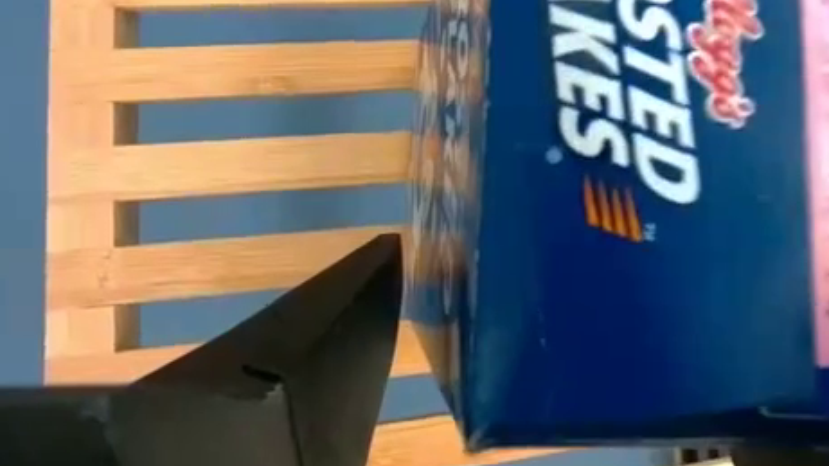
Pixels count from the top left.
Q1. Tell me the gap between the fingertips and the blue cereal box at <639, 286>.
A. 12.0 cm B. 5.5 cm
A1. B

